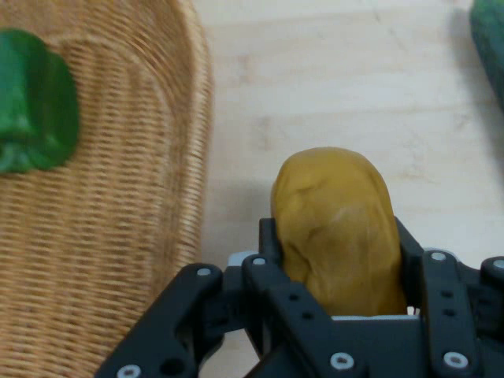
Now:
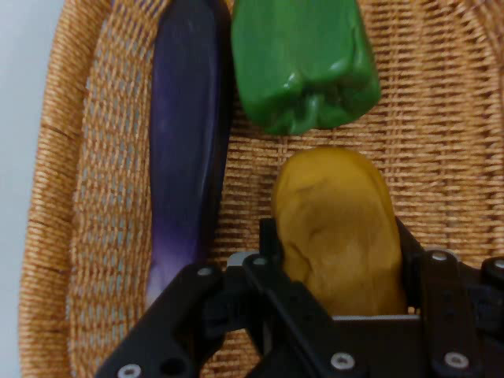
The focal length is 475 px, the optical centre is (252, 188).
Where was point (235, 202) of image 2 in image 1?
out of view
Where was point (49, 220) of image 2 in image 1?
out of view
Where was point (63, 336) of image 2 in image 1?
out of view
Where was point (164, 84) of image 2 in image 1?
out of view
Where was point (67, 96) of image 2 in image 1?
out of view
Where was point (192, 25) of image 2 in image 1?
out of view
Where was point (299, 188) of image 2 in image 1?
moved
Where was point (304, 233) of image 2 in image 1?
moved
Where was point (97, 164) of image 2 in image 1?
out of view
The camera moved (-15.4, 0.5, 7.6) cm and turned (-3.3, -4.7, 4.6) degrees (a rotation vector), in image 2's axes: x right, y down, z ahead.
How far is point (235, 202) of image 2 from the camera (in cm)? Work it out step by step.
In image 1: out of view, so can't triangulate
Depth ~ 26.0 cm
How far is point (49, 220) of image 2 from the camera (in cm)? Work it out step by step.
In image 1: out of view, so can't triangulate
Depth ~ 22.7 cm
